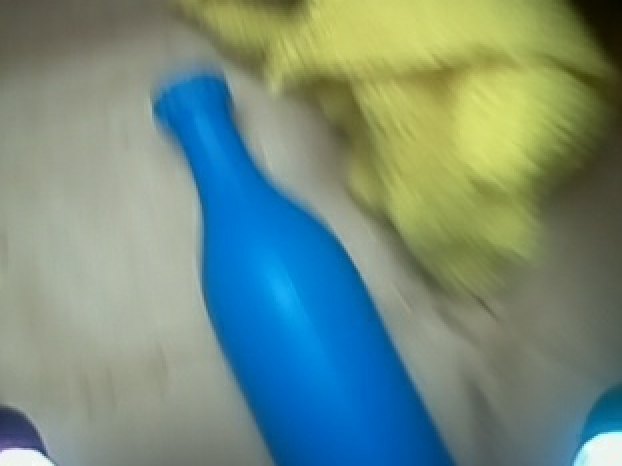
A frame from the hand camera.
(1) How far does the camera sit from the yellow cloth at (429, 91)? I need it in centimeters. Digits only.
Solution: 11.2
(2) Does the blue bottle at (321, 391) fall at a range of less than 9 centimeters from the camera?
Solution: No.
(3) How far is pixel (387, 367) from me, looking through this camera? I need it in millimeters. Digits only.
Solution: 131
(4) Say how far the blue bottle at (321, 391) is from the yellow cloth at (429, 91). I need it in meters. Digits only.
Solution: 0.060
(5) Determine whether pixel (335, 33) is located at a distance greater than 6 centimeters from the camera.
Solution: Yes.
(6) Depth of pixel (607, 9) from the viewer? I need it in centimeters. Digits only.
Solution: 13.6
